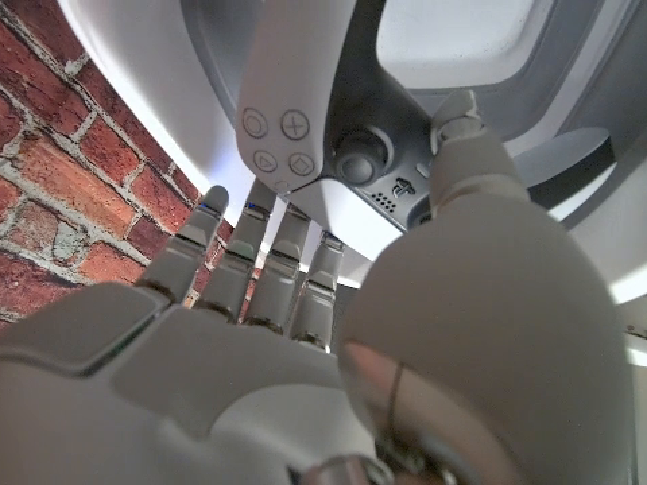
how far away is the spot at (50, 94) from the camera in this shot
0.361 m

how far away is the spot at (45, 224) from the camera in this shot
0.370 m

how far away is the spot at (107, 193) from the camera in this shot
0.443 m

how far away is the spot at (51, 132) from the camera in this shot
0.363 m

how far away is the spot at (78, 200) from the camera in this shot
0.408 m

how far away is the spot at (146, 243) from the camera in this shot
0.529 m

